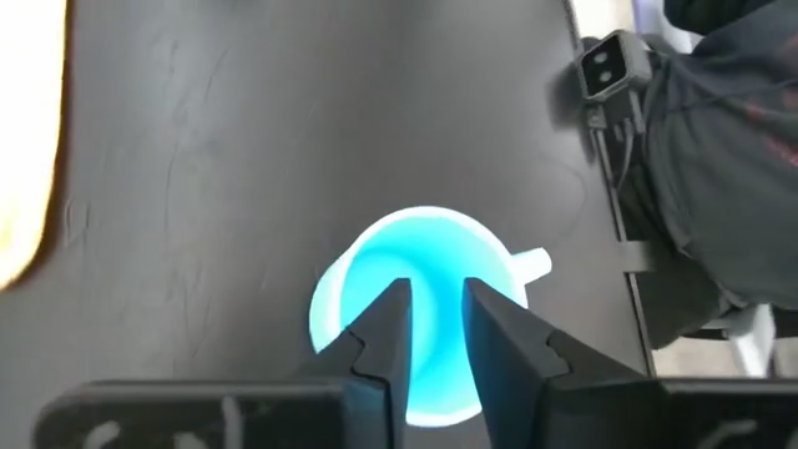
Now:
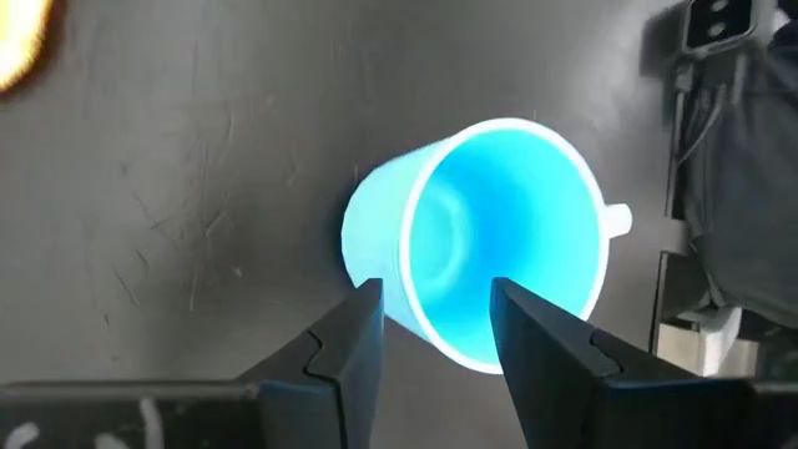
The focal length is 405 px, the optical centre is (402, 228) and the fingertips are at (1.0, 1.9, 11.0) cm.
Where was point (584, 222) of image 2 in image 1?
[494, 276]
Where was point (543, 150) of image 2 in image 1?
[446, 225]
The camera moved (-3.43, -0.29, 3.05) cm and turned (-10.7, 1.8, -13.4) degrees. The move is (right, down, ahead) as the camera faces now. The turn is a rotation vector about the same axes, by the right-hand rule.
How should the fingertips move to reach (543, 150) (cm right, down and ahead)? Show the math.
In image 1: (446, 225)
Lens distortion: small
Without the rotation = (446, 225) rotated by (10.7, -1.8, 13.4) degrees = (442, 158)
Parallax in x = 442 − 543 = -101 px
Pixels from centre = 442 − 402 = 40 px
Depth = (focal length × move right − pixels from centre × move ahead) ÷ parallax = (405 × (-3.43) − 40 × 3.05) ÷ (-101) = (-1389.15 − 122) ÷ (-101) = -1511.15 ÷ (-101) = 15.0 cm
Right of the camera = (x − centre x) × depth ÷ focal length = (543 − 402) × 15.0 ÷ 405 = 5.2 cm
Down from the camera = (y − centre y) × depth ÷ focal length = (150 − 228) × 15.0 ÷ 405 = -2.9 cm
Offset = (right, down, depth) − fingertips = (5.2, -2.9, 15.0) − (1.0, 1.9, 11.0) = (4.2, -4.8, 4.0) cm
Would closing now pinch that exact spot? no
